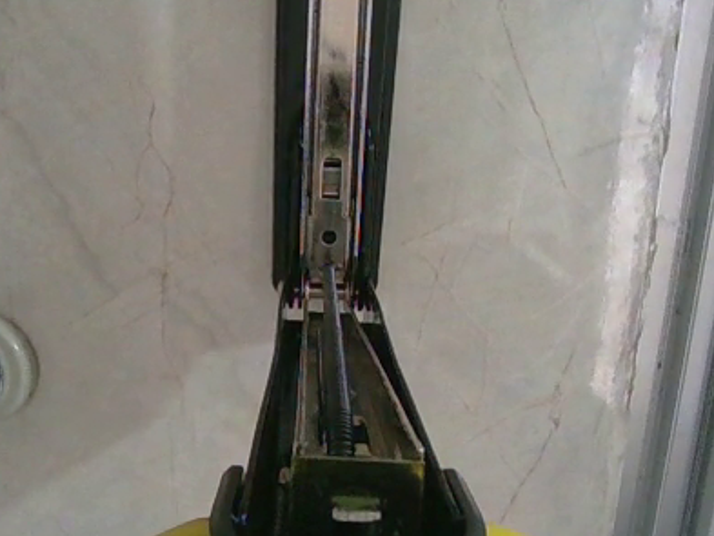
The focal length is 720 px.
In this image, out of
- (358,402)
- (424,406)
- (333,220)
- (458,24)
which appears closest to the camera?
(358,402)

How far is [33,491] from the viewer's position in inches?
9.39

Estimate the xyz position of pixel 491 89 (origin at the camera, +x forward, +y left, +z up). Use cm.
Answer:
(21.2, -3.9, 5.2)

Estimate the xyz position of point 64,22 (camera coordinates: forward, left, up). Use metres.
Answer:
(0.211, 0.087, 0.073)

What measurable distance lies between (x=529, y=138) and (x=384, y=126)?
0.145 ft

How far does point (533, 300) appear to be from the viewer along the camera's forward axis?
8.76 inches

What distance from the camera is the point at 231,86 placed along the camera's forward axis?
0.21 meters

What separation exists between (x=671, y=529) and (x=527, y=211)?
4.70 inches

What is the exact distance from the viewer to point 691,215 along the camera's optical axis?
0.22 m

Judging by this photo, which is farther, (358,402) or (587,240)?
(587,240)

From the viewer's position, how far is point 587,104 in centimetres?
21.2

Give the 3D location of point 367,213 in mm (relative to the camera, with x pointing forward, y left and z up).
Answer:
(194, -3, 15)

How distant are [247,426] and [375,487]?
0.17 m

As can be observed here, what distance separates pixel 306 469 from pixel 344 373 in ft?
0.07

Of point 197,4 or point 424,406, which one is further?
point 424,406

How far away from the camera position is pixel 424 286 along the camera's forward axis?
223 millimetres

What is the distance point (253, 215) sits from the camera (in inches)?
8.66

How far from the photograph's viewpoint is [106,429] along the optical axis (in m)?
0.23

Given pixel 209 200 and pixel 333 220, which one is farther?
pixel 209 200

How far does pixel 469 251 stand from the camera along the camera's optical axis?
220mm

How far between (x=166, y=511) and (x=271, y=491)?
0.18m

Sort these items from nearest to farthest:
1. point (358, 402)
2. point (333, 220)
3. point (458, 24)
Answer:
point (358, 402) → point (333, 220) → point (458, 24)

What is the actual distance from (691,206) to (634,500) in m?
0.10
